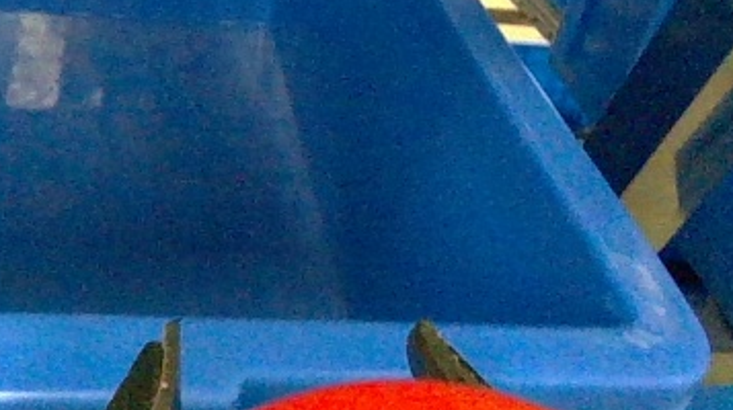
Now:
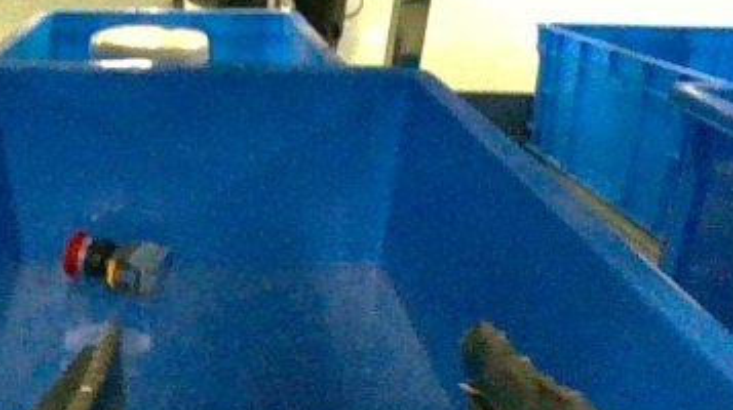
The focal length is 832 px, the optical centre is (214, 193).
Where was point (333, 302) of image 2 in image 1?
[210, 63]
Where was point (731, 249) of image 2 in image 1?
[627, 32]
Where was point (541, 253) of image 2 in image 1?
[405, 24]
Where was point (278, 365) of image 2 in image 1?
[140, 128]
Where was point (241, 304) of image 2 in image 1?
[111, 60]
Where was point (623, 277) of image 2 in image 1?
[475, 58]
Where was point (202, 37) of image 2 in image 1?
out of view
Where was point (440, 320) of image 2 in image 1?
[312, 90]
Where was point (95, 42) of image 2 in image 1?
out of view
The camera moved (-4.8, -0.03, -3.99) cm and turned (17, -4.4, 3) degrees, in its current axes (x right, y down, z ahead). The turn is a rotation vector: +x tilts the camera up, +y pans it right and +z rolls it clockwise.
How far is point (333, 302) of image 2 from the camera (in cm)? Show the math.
In image 1: (210, 63)
Lens distortion: small
Without the rotation = (210, 63) rotated by (-17, 4.4, -3) degrees = (274, 310)
Parallax in x = 274 - 333 = -59 px
Pixels from centre = 274 - 214 = 60 px
Depth = (focal length * move right - pixels from centre * move ahead) / parallax = (832 * (-4.8) - 60 * (-3.99)) / (-59) = (-3993.6 - (-239.4)) / (-59) = -3754.2 / (-59) = 63.6 cm
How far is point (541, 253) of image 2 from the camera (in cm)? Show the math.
In image 1: (405, 24)
Lens distortion: small
Without the rotation = (405, 24) rotated by (-17, 4.4, -3) degrees = (467, 261)
Parallax in x = 467 - 541 = -74 px
Pixels from centre = 467 - 214 = 253 px
Depth = (focal length * move right - pixels from centre * move ahead) / parallax = (832 * (-4.8) - 253 * (-3.99)) / (-74) = (-3993.6 - (-1009.47)) / (-74) = -2984.13 / (-74) = 40.3 cm
